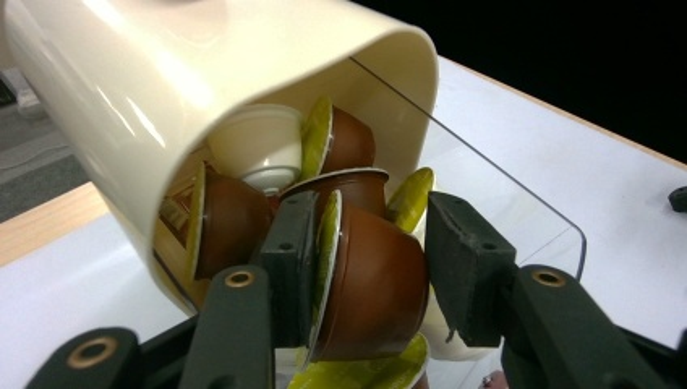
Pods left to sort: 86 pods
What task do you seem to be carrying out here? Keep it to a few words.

picking a pod from a container

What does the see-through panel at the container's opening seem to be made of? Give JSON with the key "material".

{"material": "clear plastic"}

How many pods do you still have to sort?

You still have 86 pods to sort.

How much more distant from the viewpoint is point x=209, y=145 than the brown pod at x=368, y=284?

3.3 in

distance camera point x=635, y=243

12.0 in

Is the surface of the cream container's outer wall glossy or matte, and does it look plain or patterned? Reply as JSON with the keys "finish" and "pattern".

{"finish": "glossy", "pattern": "plain"}

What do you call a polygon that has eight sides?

an octagon

